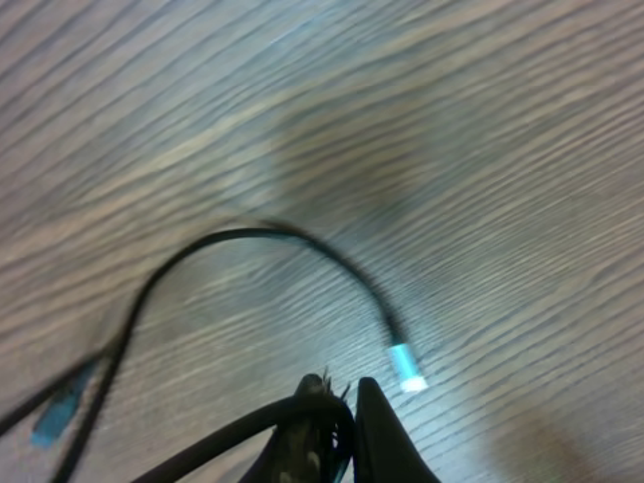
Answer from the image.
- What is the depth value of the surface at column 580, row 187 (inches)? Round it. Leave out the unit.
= 9
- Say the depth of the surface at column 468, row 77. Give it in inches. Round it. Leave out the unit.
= 8
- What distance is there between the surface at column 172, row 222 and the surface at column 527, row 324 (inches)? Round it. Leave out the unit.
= 8
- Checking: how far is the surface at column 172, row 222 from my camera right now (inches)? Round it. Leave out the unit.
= 9
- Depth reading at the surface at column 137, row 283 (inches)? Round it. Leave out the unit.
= 9
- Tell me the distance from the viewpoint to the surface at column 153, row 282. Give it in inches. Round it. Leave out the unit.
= 9
